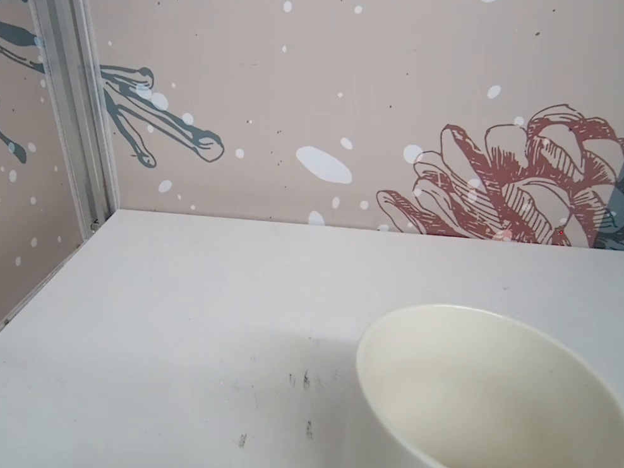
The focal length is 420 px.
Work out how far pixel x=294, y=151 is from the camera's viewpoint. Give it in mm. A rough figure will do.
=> Approximately 486 mm.
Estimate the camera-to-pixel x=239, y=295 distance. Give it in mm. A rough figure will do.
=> The camera is 353 mm from pixel x=239, y=295.
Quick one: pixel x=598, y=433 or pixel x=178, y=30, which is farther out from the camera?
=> Pixel x=178, y=30, I'd say.
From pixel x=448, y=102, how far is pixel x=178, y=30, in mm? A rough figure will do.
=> ~277 mm
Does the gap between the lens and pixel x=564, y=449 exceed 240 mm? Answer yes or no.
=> no
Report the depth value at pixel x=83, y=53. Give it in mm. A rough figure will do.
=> Maybe 433 mm.
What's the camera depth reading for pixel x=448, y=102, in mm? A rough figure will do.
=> Close to 465 mm.
